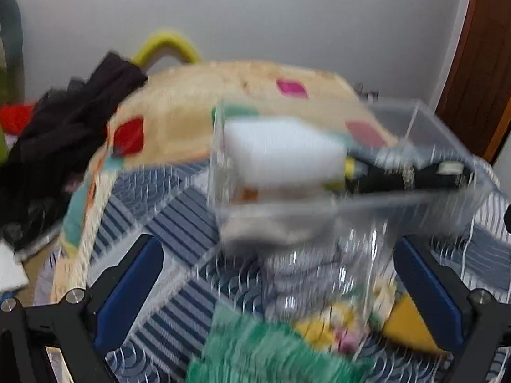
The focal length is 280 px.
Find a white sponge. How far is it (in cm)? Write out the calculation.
Pixel: (277, 152)
Opposite edges: (227, 153), (346, 152)
Apparent size = √((346 − 227)² + (153 − 152)²) = 119 px
True size ≈ 9.0 cm
Depth = focal length × true size / apparent size = 280 × 9.0 / 119 = 21.2 cm
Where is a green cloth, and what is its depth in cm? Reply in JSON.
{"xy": [254, 365], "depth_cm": 14.0}
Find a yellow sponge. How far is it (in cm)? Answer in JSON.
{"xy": [406, 329], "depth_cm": 15.9}
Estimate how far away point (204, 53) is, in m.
1.44
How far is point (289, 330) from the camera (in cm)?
15.8
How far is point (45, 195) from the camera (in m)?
0.47
